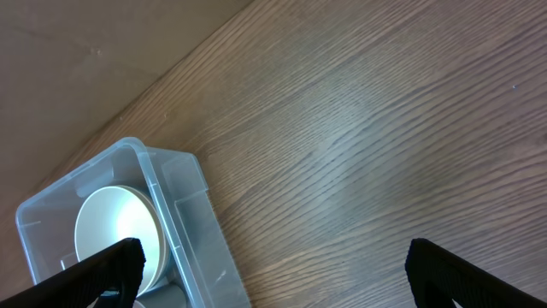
Lateral shift needed to align the end effector with the container at (160, 171)?
(A) right by 15cm (B) left by 15cm
-> B
Which side would I find the white bowl at (116, 215) on relative to my fingers, left or right?
(A) left (B) right
-> A
How far does the hand have to reach forward to get level with the white bowl at (116, 215)?
(A) 43cm (B) 29cm
-> B
How far ahead along the tool axis is the container at (160, 171) from the TCP?
(A) 13cm (B) 4cm (C) 25cm (D) 7cm
-> C
